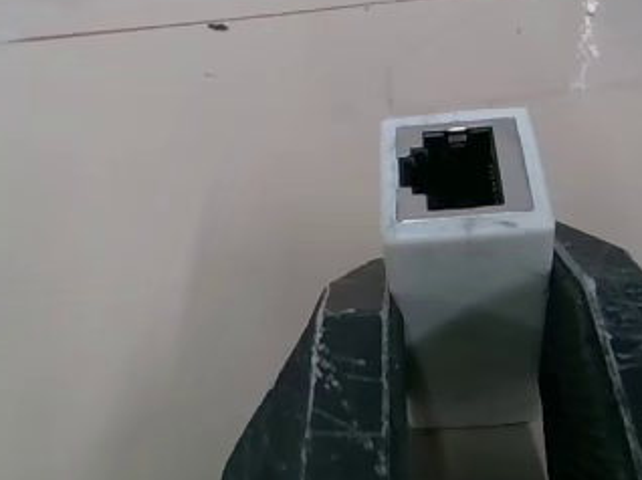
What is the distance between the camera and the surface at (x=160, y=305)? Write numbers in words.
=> Eleven centimetres.
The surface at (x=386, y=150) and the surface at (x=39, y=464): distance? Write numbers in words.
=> Six centimetres.
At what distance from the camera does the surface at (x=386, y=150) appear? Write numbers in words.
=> Nine centimetres.
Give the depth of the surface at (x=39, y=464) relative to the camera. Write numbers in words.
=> Ten centimetres.
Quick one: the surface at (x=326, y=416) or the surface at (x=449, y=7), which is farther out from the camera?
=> The surface at (x=449, y=7).
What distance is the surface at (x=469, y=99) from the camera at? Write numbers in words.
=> Fourteen centimetres.
